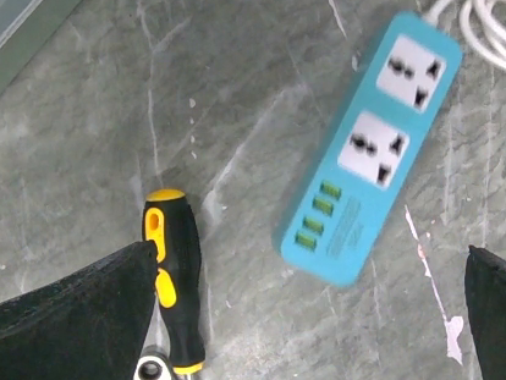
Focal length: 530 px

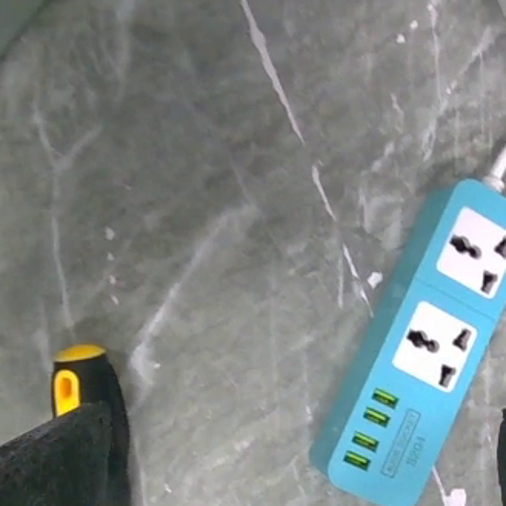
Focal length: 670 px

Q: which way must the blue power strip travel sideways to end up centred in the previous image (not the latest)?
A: left
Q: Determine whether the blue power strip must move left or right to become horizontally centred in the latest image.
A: left
